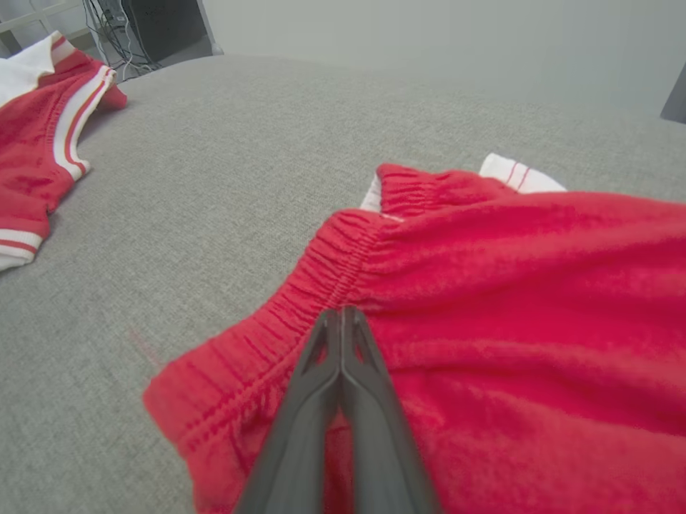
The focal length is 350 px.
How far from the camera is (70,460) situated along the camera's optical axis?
10.1cm

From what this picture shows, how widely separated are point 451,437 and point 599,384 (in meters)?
0.042

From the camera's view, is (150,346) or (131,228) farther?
(131,228)

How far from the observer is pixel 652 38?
17.03 inches

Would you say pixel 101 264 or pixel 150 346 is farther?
pixel 101 264

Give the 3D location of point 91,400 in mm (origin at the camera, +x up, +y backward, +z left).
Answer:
(-49, -114, 87)

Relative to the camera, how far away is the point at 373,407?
6.7 cm

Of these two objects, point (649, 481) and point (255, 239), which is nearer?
point (649, 481)

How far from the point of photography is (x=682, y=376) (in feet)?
0.291

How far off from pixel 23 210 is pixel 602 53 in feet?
2.077

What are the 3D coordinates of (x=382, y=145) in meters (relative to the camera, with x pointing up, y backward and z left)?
(0.063, -0.207, -0.022)

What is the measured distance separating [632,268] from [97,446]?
0.172m

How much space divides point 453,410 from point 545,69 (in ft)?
1.932

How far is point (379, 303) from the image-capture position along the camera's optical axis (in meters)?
0.117

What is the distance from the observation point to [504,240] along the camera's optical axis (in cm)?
11.7

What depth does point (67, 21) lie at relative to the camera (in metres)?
2.295

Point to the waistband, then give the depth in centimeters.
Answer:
(334, 260), 12.8 centimeters

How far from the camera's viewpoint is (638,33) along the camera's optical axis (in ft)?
1.439
